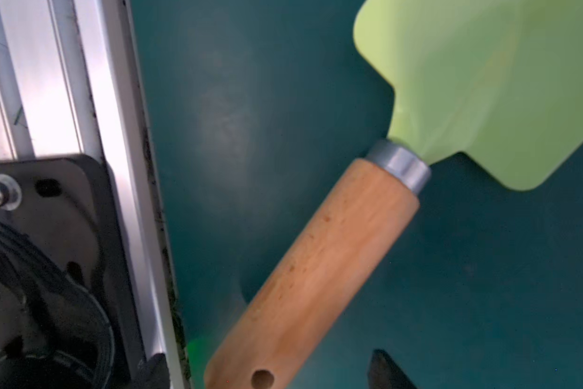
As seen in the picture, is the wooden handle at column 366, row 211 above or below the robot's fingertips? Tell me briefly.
The wooden handle at column 366, row 211 appears above the robot's fingertips in the picture.
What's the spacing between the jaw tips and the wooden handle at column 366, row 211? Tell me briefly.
4.9 cm in a straight line.
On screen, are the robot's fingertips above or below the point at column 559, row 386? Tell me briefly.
In the photo, the robot's fingertips are above the point at column 559, row 386.
